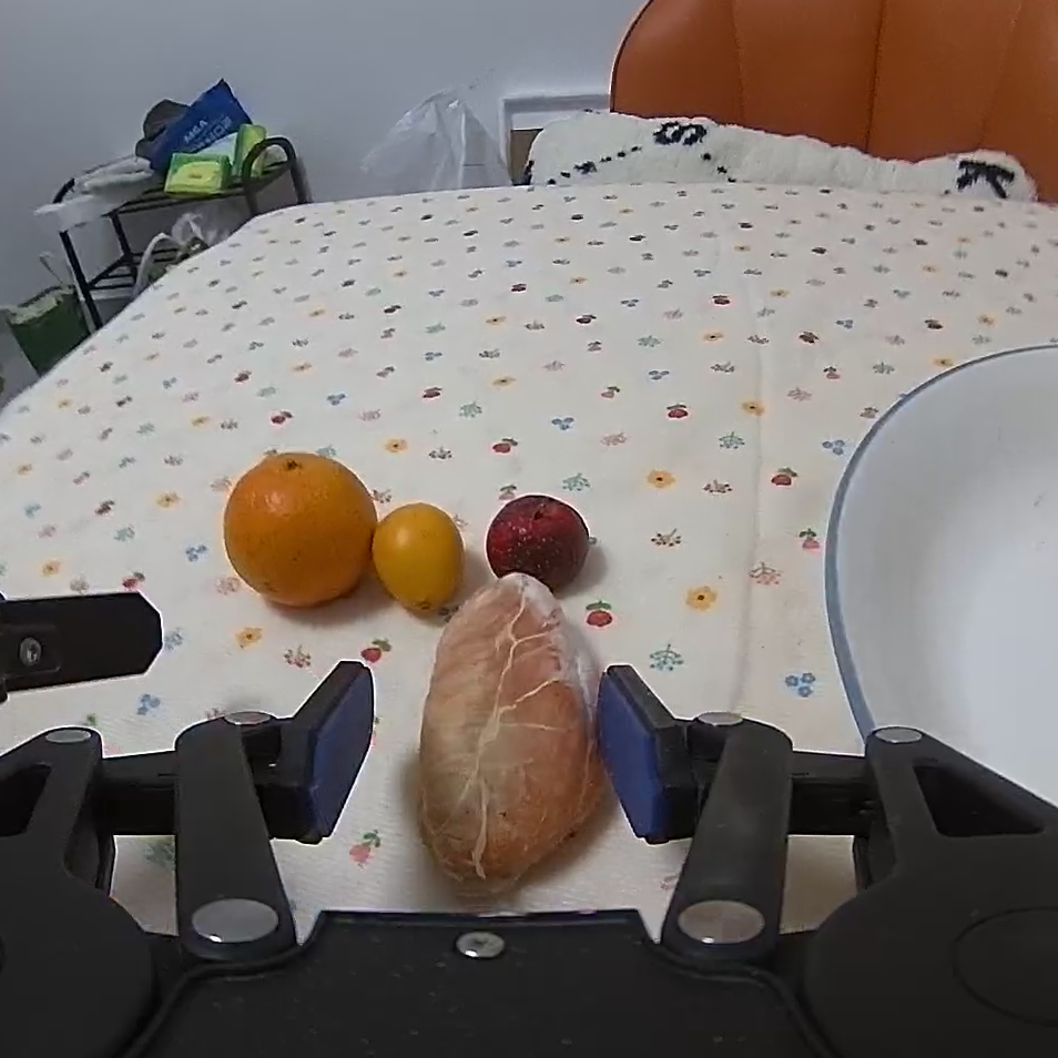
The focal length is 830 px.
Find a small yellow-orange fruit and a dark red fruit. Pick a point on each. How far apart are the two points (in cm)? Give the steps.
Small yellow-orange fruit: at (416, 556), depth ≈ 20.6 cm
Dark red fruit: at (537, 540), depth ≈ 20.4 cm
Gap across the image ≈ 3.0 cm
Depth gap = 20.6 - 20.4 = 0.2 cm
Total distance = √(gap across the image² + depth gap²) = √(3.0² + 0.2²) = 3.0 cm
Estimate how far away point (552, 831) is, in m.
0.129
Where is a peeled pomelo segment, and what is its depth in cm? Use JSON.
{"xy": [512, 751], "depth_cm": 12.9}
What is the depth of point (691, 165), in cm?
65.8
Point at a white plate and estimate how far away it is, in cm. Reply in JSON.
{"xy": [978, 552], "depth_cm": 18.0}
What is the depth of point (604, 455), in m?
0.253
